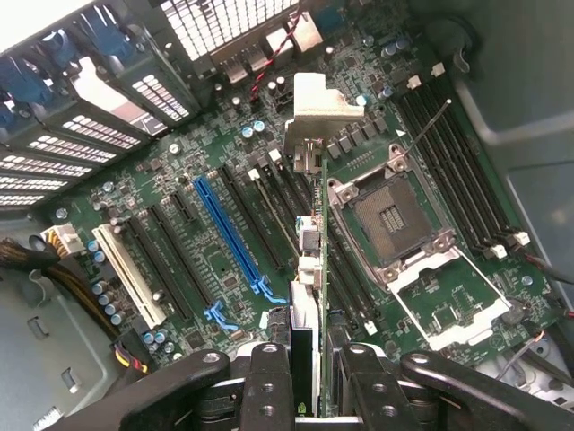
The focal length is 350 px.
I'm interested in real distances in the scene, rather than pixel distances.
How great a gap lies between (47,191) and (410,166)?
0.269 m

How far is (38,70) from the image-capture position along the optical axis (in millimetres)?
154

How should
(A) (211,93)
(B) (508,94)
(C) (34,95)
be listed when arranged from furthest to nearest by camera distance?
1. (A) (211,93)
2. (B) (508,94)
3. (C) (34,95)

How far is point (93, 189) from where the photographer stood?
27.0 cm

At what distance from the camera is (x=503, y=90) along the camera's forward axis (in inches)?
9.24

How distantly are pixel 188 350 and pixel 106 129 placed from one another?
0.174 m

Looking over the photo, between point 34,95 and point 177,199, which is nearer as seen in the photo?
point 34,95

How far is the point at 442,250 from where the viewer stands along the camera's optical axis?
0.901 feet

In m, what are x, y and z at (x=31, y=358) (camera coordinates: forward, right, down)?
(0.202, -0.147, 0.080)

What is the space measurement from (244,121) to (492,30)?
175mm

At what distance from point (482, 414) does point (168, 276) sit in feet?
0.761

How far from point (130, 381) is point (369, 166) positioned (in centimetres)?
22.4

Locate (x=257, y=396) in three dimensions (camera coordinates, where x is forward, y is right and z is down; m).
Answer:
(0.080, -0.006, 0.040)

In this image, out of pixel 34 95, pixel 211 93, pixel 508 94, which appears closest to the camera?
pixel 34 95

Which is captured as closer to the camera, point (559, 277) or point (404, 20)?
point (559, 277)

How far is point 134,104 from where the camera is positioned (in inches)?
7.88

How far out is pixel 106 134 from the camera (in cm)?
21.2

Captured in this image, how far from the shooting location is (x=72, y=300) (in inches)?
10.14

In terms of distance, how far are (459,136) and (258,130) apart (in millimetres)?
156

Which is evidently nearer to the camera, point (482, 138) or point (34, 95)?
point (34, 95)

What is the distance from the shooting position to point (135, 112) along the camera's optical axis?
21.1cm

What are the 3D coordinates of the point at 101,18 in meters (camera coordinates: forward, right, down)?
(0.143, -0.076, -0.083)

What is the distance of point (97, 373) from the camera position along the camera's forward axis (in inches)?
9.56
